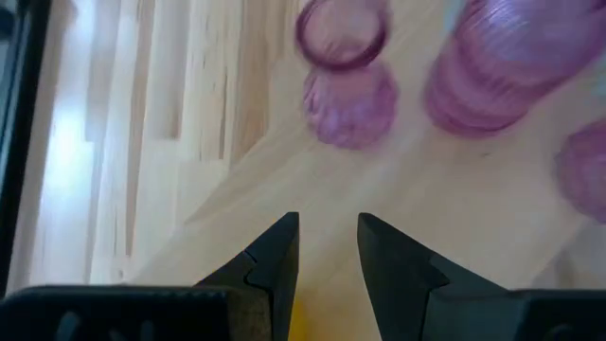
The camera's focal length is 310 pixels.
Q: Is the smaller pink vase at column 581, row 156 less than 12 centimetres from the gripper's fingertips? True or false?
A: False.
